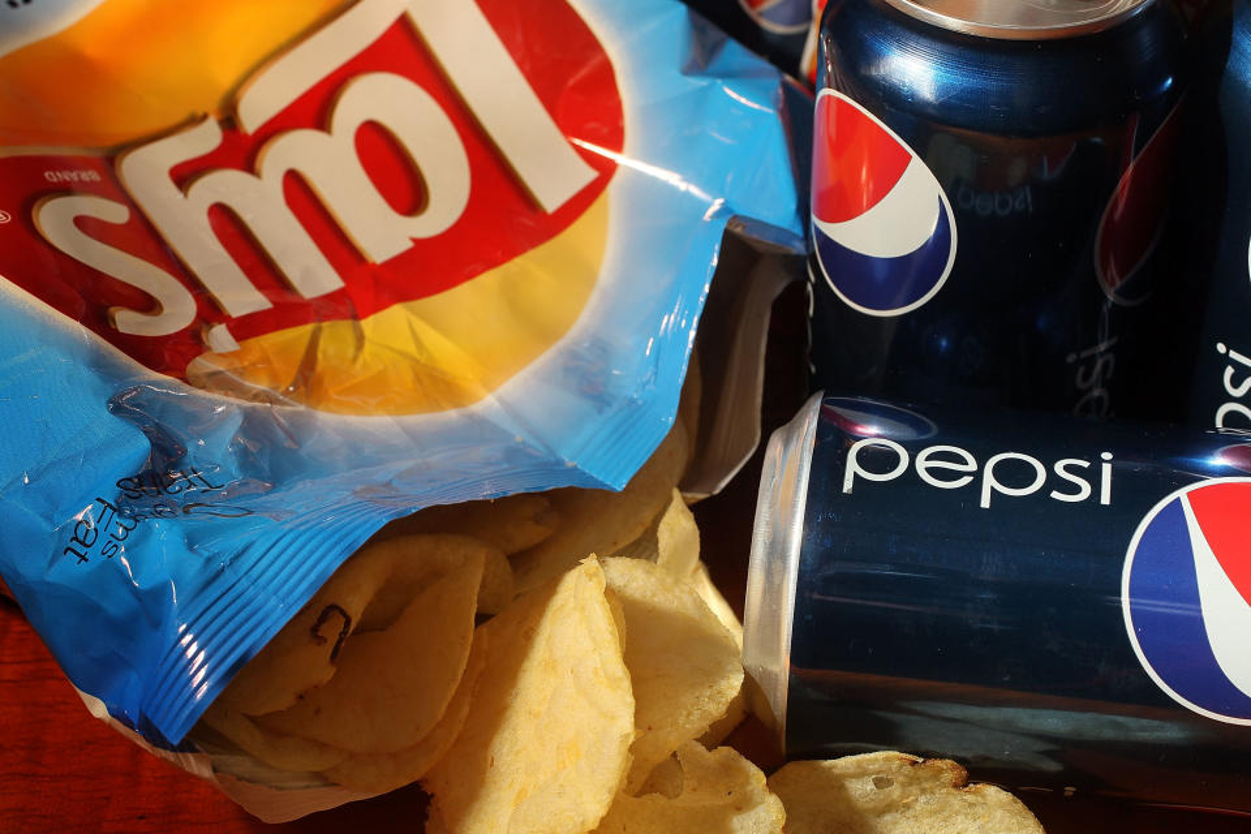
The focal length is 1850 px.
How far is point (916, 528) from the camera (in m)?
0.331
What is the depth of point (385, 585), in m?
0.357
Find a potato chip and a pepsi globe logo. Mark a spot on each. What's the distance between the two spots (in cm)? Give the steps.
Potato chip: pixel (670, 660), depth ≈ 33.7 cm
Pepsi globe logo: pixel (875, 213), depth ≈ 35.3 cm
Gap across the image ≈ 9.2 cm
Depth gap = 35.3 − 33.7 = 1.6 cm
Straight-line distance = √(gap across the image² + depth gap²) = √(9.2² + 1.6²) = 9.3 cm
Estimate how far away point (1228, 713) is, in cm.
32.1
